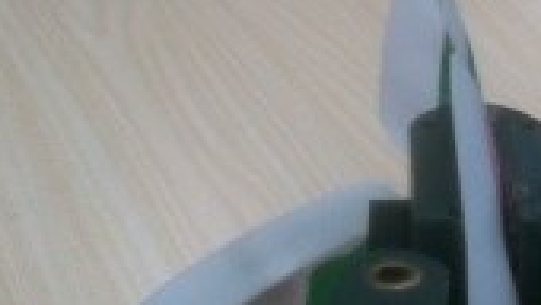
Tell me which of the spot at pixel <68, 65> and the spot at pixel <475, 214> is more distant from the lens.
the spot at pixel <68, 65>

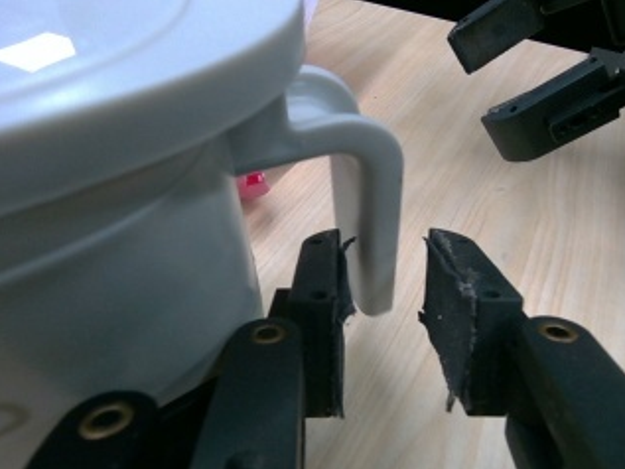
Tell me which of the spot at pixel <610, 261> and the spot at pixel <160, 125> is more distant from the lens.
the spot at pixel <610, 261>

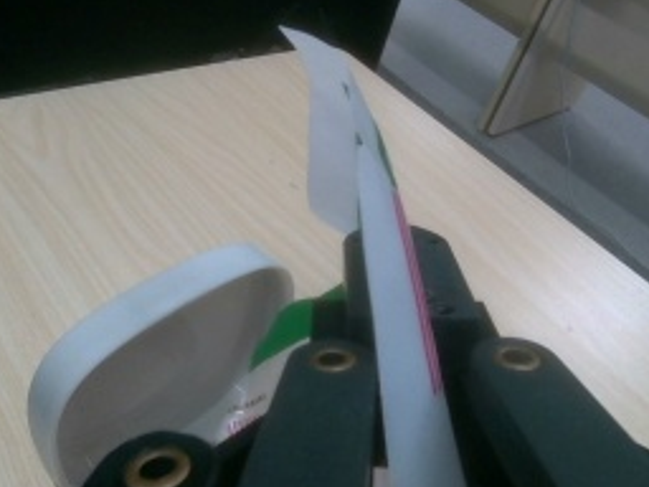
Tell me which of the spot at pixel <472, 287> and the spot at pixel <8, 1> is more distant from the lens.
the spot at pixel <8, 1>

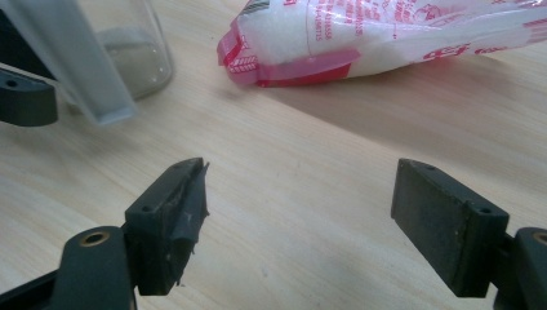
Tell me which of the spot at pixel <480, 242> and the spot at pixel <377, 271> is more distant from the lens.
the spot at pixel <377, 271>

